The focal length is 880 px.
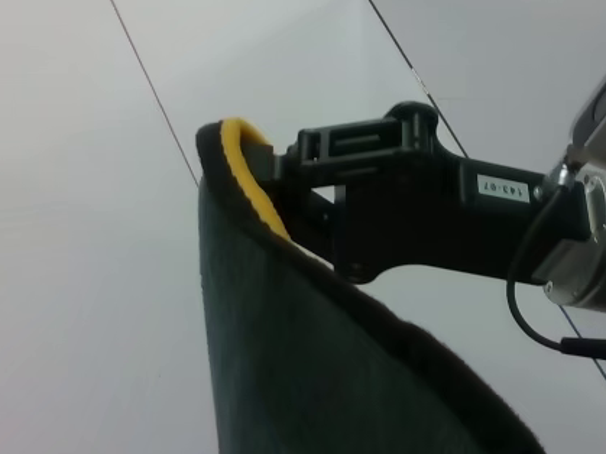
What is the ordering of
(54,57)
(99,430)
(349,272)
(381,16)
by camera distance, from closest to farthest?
1. (349,272)
2. (99,430)
3. (54,57)
4. (381,16)

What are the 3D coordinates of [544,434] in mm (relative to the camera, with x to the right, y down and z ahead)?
(203, 175, 731)

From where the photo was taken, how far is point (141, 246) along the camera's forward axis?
2.101 ft

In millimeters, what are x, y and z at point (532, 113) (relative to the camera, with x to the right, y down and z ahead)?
(230, -113, 880)

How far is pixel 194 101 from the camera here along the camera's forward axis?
769 millimetres

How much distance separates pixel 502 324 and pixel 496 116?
0.236 m

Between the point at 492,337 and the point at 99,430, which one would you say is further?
the point at 492,337

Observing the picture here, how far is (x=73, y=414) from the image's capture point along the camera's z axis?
1.785 feet

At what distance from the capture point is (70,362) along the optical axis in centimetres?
56.2

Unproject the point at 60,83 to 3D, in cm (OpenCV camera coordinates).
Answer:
(-18.9, -11.2, 70.6)

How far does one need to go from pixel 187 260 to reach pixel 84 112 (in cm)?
15.0

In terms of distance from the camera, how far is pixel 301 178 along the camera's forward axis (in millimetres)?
244

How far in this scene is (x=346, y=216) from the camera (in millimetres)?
253

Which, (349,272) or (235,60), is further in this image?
(235,60)

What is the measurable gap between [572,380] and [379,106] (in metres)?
0.328

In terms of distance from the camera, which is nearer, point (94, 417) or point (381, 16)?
point (94, 417)

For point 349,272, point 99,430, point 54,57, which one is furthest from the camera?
point 54,57

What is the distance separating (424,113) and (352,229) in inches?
1.64

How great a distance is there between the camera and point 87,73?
72.7 centimetres

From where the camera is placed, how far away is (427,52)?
0.976m

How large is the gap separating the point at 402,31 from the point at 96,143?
448 millimetres

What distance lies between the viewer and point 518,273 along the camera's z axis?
0.872 feet

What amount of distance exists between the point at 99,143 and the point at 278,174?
46.4 cm
